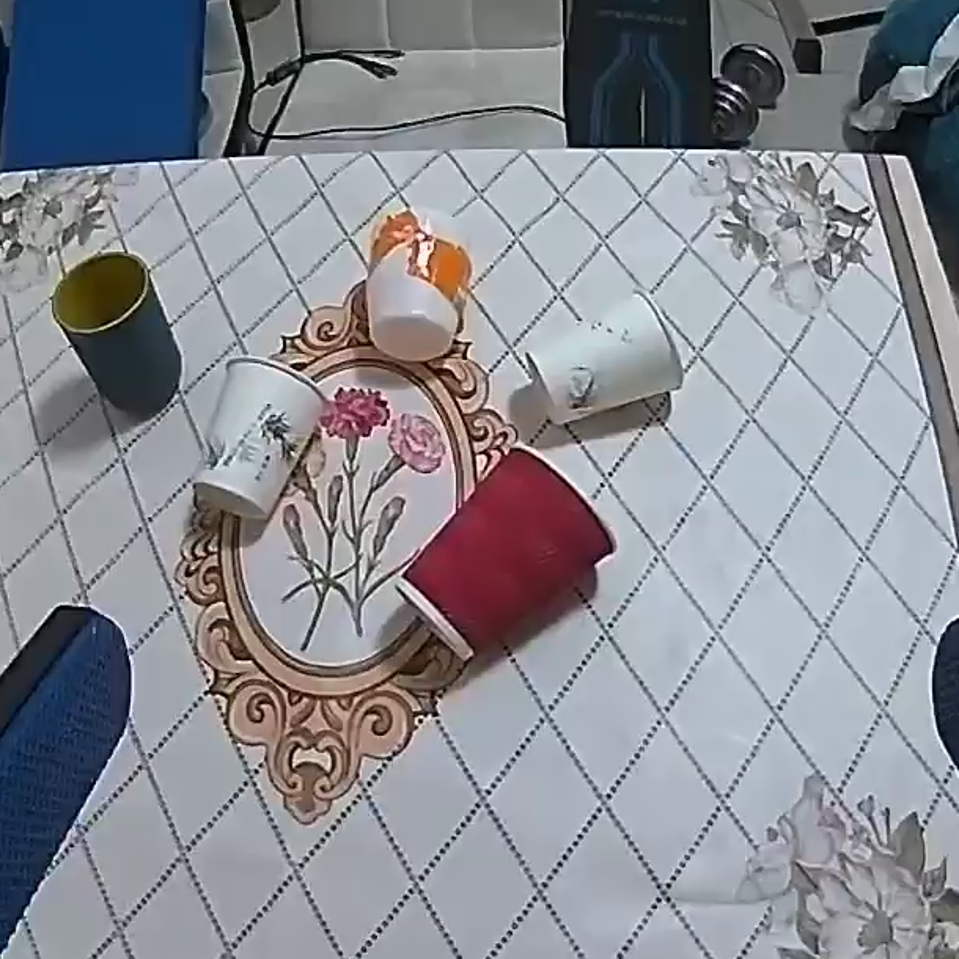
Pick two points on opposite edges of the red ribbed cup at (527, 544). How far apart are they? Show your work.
Physical size ≈ 10.5 cm
Edges: (449, 629), (578, 490)
Size in the image = √((578 − 449)² + (629 − 490)²) = 190 px
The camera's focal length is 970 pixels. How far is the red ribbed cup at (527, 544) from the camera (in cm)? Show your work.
Depth = focal length × physical size ÷ size in the image = 970 × 10.5 ÷ 190 = 53.6 cm
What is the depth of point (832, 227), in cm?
77.8
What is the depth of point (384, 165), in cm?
82.6
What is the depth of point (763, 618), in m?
0.571
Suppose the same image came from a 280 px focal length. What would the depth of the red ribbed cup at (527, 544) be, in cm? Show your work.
Depth = focal length × physical size ÷ size in the image = 280 × 10.5 ÷ 190 = 15.5 cm
